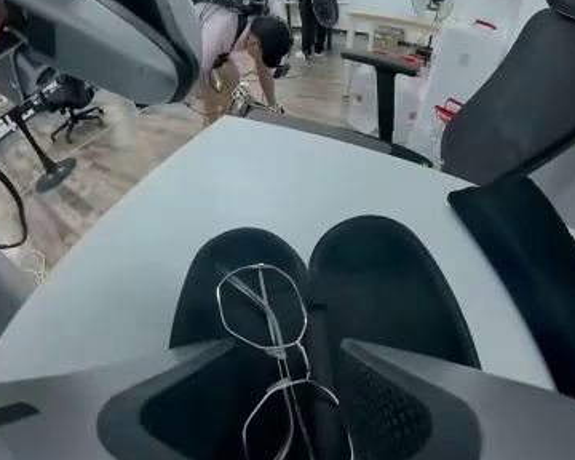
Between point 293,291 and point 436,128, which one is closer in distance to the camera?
point 293,291

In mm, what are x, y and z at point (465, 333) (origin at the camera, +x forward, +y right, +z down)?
(97, 86, 50)

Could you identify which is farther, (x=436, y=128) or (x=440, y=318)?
(x=436, y=128)

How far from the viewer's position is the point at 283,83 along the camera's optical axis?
2432 millimetres

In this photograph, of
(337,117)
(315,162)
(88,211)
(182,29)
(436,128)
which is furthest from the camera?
(337,117)

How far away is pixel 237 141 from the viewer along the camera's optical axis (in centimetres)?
26.6

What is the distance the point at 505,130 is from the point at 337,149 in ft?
1.296

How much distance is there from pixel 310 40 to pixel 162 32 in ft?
12.561

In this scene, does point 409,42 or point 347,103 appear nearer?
point 347,103

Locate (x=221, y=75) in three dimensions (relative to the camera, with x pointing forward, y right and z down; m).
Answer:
(1.141, -0.355, -0.819)

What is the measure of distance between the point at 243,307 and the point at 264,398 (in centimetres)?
5.3

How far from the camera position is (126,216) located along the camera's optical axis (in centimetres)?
19.6

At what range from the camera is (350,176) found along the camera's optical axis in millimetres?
230

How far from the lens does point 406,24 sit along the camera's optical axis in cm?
143.1

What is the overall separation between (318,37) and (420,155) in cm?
321.0

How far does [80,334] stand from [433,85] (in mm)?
1396

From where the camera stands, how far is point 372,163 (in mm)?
245

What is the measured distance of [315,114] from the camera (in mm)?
1946

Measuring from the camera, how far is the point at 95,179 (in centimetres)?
146.7

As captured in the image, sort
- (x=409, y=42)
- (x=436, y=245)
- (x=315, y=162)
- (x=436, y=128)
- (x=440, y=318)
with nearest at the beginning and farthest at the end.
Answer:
1. (x=440, y=318)
2. (x=436, y=245)
3. (x=315, y=162)
4. (x=436, y=128)
5. (x=409, y=42)

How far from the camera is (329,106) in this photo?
2.045m

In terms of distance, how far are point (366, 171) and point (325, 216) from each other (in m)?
0.078

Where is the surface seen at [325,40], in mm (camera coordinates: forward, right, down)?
(2953, 530, -2732)
